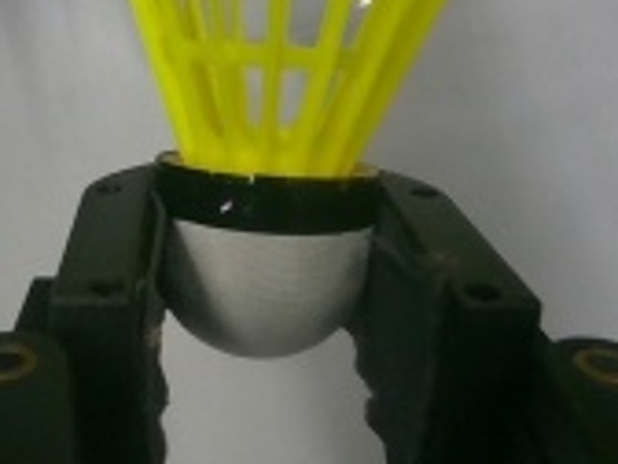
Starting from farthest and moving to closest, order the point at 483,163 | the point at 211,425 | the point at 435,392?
1. the point at 483,163
2. the point at 211,425
3. the point at 435,392

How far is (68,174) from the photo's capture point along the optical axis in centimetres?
22.6

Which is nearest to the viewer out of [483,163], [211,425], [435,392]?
[435,392]

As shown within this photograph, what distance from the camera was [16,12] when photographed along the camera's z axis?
0.233 metres

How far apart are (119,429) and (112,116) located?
0.179 m

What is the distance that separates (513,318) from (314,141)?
0.024 m

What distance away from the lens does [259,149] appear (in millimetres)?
75

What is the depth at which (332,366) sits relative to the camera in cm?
22.7

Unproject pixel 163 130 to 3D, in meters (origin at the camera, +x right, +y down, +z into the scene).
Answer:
(-0.043, -0.030, 0.234)

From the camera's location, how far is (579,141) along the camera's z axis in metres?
0.251

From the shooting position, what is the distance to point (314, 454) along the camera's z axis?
222 millimetres

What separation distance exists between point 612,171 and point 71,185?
0.521 feet

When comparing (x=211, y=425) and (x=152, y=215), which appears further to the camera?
(x=211, y=425)

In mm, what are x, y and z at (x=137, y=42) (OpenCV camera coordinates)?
(-52, -58, 238)

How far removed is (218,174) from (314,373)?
15.7cm

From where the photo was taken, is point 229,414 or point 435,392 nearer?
point 435,392

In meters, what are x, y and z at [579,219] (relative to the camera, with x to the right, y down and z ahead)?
(0.077, -0.004, 0.246)

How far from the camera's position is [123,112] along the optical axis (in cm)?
23.3

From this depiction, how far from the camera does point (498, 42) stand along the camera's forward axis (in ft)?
0.834

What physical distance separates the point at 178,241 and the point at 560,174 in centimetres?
19.0

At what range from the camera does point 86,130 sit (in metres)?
0.230

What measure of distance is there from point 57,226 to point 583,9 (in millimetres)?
174
